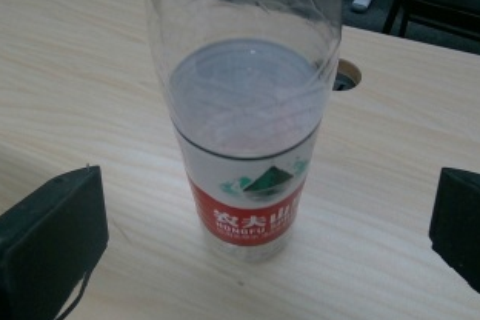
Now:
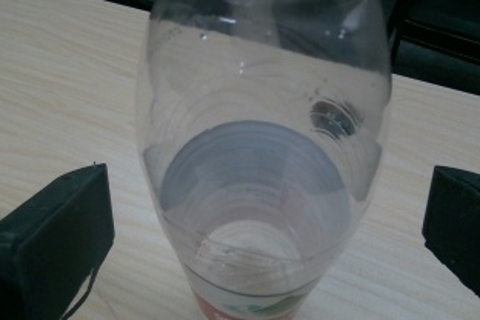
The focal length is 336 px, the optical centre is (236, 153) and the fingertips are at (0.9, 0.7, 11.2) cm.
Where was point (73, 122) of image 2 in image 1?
[87, 82]
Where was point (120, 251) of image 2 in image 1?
[134, 189]
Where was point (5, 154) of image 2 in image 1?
[27, 110]
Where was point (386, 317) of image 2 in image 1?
[375, 242]
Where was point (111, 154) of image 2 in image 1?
[123, 109]
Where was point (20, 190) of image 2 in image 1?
[43, 140]
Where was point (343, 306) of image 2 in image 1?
[335, 233]
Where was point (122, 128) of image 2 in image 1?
[133, 87]
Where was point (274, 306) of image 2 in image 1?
[263, 191]
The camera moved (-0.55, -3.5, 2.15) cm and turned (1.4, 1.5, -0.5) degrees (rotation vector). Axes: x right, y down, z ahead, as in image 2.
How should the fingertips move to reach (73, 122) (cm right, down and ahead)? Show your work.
In image 1: (87, 82)
Lens distortion: small
Without the rotation = (87, 82) rotated by (-1.4, -1.5, 0.5) degrees = (78, 88)
Shift in y = 88 - 122 = -34 px
Pixels from centre = 88 - 153 = -65 px
Depth = (focal length * move down - pixels from centre * move ahead) / shift = (336 * (-3.5) - (-65) * 2.15) / (-34) = (-1176 - (-139.75)) / (-34) = -1036.25 / (-34) = 30.5 cm
Right of the camera ~ -15.0 cm
Down from the camera ~ -2.9 cm
Offset = (right, down, depth) - fingertips = (-15.0, -2.9, 30.5) - (0.9, 0.7, 11.2) = (-15.9, -3.6, 19.3) cm
Between the fingers? no
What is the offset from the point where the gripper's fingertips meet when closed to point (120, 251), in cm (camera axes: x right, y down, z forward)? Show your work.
In image 1: (134, 189)
Lens distortion: small
Without the rotation = (134, 189) rotated by (-1.4, -1.5, 0.5) degrees = (124, 197)
Shift in y = 197 - 251 = -54 px
Pixels from centre = 197 - 153 = 44 px
Depth = (focal length * move down - pixels from centre * move ahead) / shift = (336 * (-3.5) - 44 * 2.15) / (-54) = (-1176 - 94.6) / (-54) = -1270.6 / (-54) = 23.5 cm
Right of the camera = (x - centre x) * depth / focal length = (120 - 236) * 23.5 / 336 = -8.1 cm
Down from the camera = (y - centre y) * depth / focal length = (251 - 153) * 23.5 / 336 = 6.9 cm
Offset = (right, down, depth) - fingertips = (-8.1, 6.9, 23.5) - (0.9, 0.7, 11.2) = (-9.0, 6.2, 12.3) cm
Between the fingers? no
